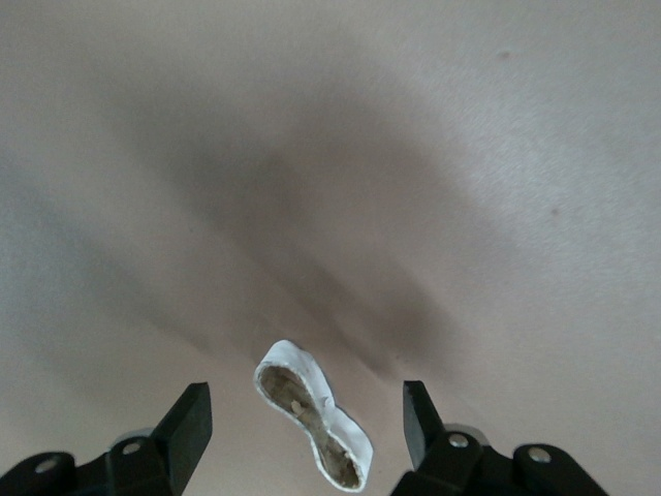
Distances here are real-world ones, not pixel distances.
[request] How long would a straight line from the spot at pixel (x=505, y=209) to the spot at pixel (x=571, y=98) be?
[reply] 4.3 cm.
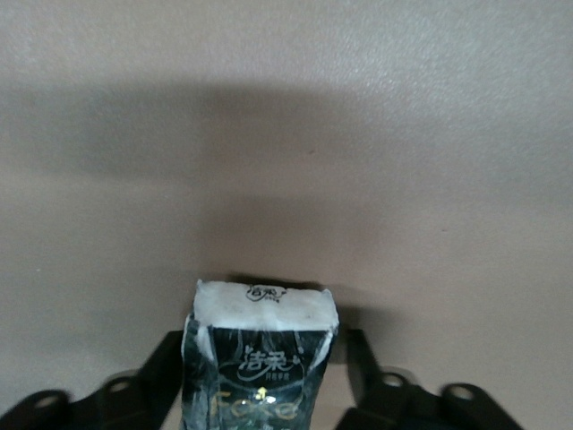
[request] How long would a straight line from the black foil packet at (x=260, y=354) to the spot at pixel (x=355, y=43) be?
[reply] 10.4 cm.
